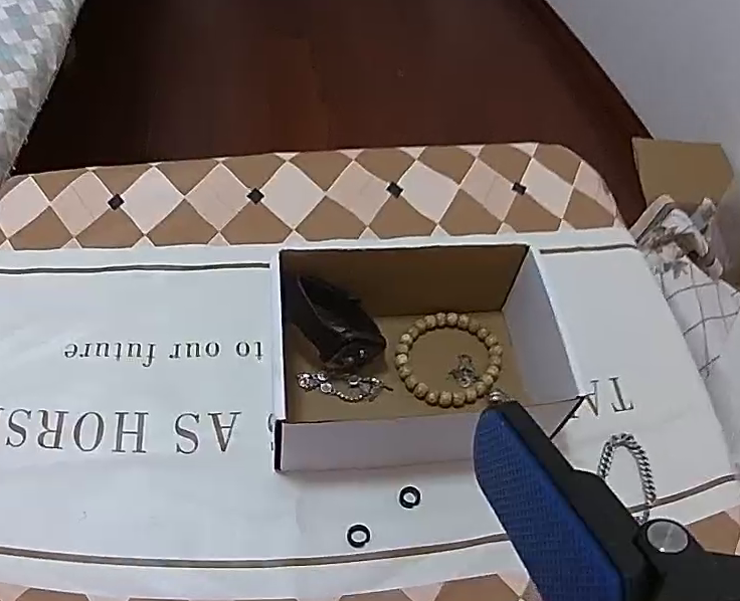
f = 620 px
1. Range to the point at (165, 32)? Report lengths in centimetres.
148.8
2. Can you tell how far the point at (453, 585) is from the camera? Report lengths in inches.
13.6
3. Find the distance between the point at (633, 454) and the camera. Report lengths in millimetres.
409
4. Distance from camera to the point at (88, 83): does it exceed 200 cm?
nope
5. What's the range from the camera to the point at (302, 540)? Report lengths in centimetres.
35.0
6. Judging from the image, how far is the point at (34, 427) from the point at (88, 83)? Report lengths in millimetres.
1227
